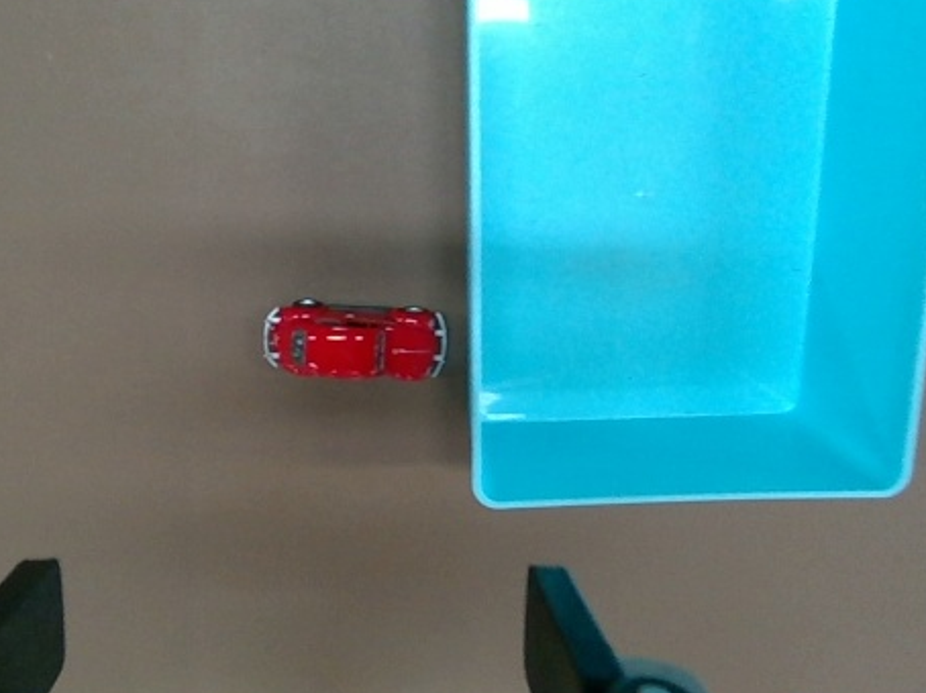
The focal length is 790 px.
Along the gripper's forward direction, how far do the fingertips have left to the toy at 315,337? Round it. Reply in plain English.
Counting only the direction the gripper points, the toy at 315,337 is ahead of the jaw tips by 32 cm.
